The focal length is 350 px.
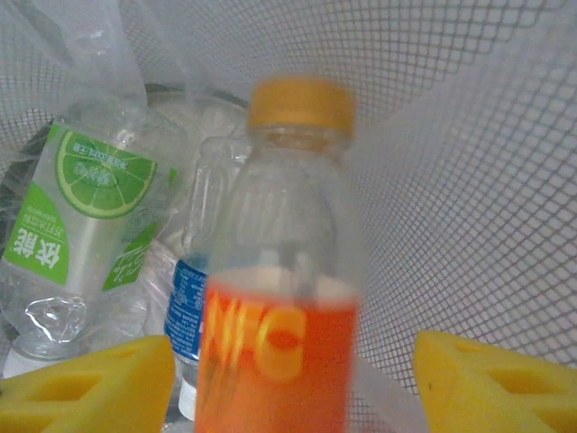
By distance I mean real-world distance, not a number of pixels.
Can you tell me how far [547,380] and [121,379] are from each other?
0.270ft

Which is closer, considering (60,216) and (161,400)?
(161,400)

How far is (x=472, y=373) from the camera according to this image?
0.221 ft

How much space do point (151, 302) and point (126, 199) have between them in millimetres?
82

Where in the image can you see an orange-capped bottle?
(281, 298)

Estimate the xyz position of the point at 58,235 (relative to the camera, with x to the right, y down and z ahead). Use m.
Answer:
(-0.116, 0.010, 0.175)

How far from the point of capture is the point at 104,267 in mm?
187

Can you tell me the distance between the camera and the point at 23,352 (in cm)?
19.4

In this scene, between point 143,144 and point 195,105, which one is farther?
point 195,105

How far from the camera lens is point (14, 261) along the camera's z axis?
17.6 centimetres

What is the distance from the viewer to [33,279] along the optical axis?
6.97 inches

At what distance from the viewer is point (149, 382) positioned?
0.262ft

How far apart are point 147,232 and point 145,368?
0.485ft

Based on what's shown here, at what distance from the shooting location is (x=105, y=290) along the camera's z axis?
195 mm

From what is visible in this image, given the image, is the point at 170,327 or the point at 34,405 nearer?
the point at 34,405

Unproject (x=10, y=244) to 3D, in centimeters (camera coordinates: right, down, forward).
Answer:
(-14.1, 1.4, 17.6)

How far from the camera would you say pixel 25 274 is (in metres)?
0.177

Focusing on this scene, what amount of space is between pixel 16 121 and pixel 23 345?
136mm
